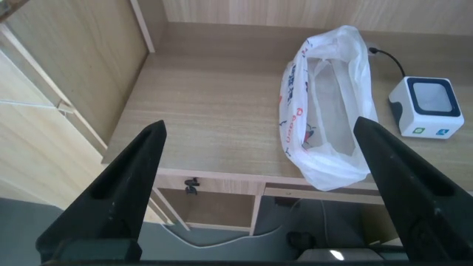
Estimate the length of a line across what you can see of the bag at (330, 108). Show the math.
Real size ≈ 16.7 cm
Edge pixels: (279, 116), (372, 102)
Apparent size = √((372 - 279)² + (116 - 102)²) = 94 px
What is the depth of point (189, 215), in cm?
99.2
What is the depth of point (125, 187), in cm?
8.5
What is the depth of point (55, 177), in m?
0.699
